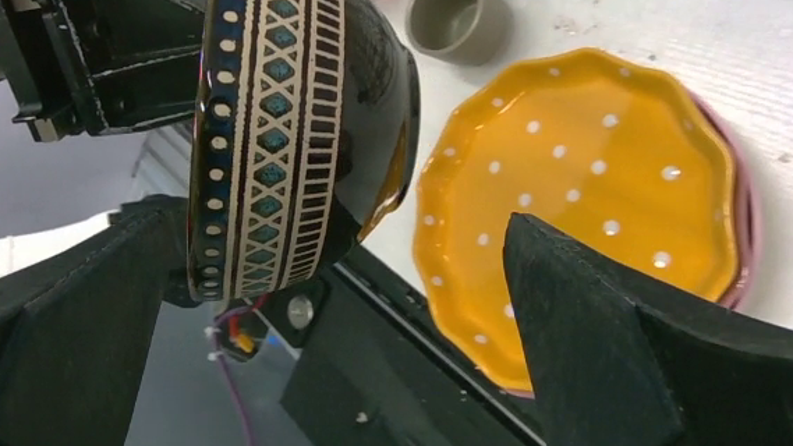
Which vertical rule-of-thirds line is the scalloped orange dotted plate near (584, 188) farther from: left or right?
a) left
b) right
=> a
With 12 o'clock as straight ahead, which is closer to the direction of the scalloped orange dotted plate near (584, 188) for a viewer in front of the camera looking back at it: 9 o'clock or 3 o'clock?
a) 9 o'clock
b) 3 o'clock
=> a
